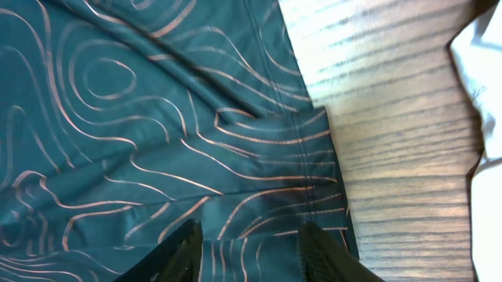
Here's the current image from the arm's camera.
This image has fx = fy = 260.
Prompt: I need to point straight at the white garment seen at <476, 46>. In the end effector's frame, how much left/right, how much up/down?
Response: It's 110 mm right and 62 mm up in the gripper's frame.

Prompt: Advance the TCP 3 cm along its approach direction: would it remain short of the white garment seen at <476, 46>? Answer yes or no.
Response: Yes.

